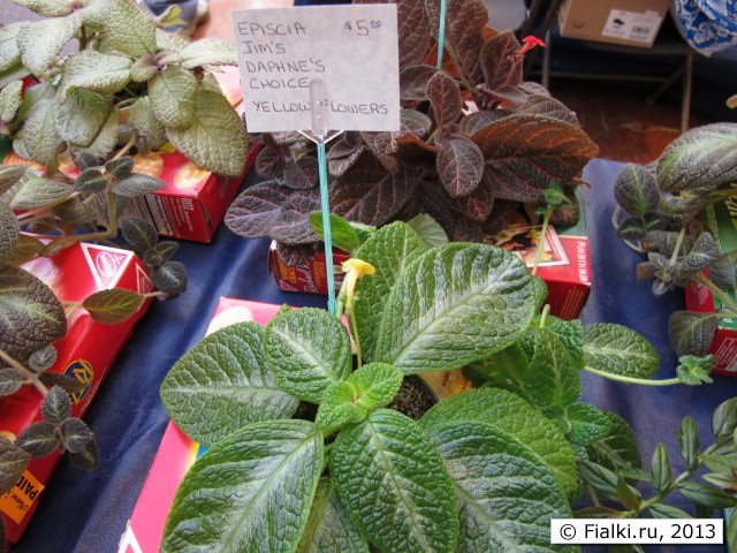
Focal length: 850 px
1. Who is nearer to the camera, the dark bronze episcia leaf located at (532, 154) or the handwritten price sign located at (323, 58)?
the handwritten price sign
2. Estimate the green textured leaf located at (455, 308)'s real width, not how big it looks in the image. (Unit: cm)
6.8 cm
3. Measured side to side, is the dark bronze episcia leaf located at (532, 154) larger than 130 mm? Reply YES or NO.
NO
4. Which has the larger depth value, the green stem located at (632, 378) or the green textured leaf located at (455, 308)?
the green stem
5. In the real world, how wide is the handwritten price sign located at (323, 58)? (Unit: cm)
9.2 cm
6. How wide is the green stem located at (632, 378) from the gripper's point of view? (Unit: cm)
0.4 cm
